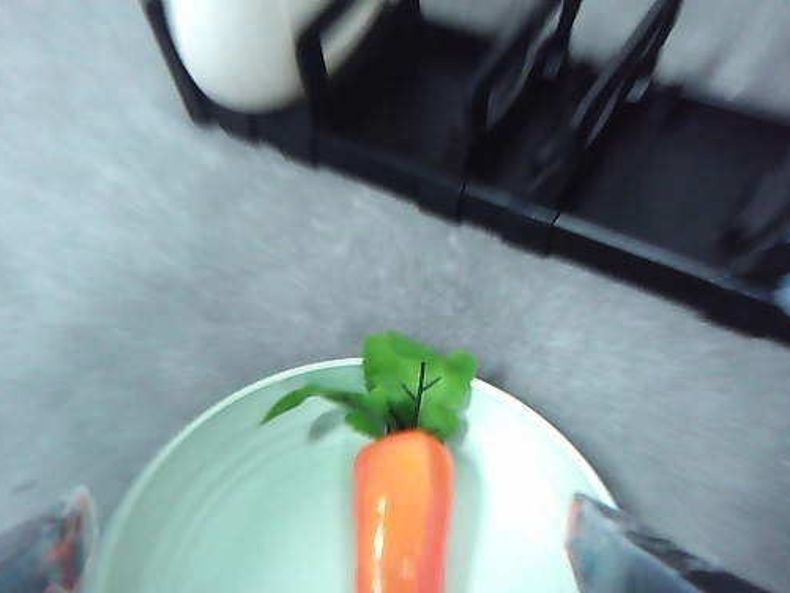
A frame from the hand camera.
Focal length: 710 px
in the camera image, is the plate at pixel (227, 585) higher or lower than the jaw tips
Lower.
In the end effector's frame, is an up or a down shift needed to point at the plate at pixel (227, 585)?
Down.
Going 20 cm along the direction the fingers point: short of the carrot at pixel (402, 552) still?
Nope.
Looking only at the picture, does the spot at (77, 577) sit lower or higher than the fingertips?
Lower.
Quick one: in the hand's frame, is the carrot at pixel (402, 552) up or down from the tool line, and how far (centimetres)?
Down: 7.0 cm.
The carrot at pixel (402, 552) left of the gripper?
Nope.
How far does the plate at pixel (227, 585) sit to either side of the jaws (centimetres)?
Left: 4.1 cm.
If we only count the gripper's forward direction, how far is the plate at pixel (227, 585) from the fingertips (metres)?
~0.117 m.
